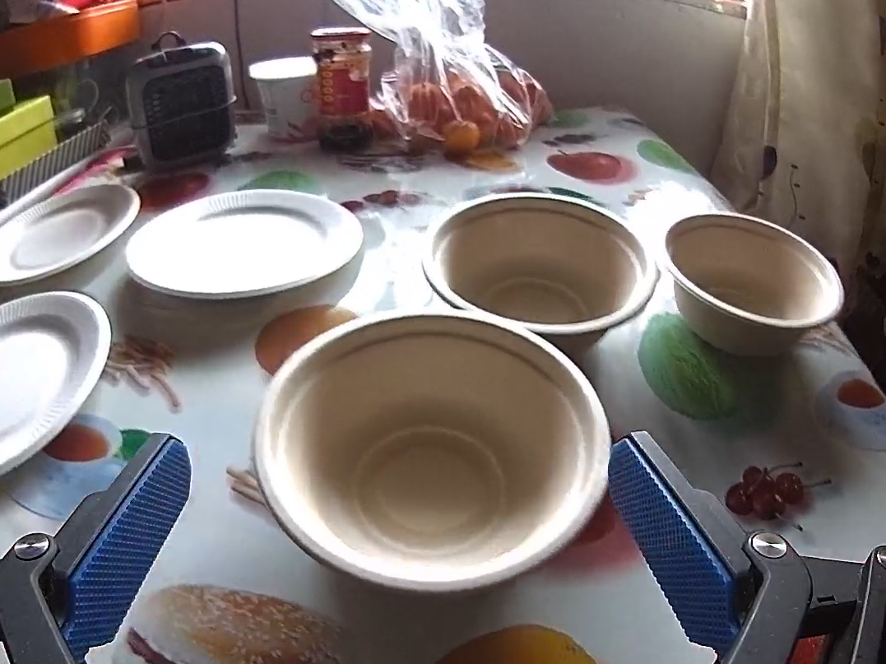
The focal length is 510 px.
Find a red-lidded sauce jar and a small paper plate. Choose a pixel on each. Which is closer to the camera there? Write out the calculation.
Red-lidded sauce jar: pixel (340, 53), depth ~ 48.6 cm
Small paper plate: pixel (257, 242), depth ~ 38.4 cm
Depths: 38.4 < 48.6
Answer: small paper plate
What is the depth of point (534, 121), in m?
0.600
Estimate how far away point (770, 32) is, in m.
0.428
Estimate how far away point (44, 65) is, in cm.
60.5
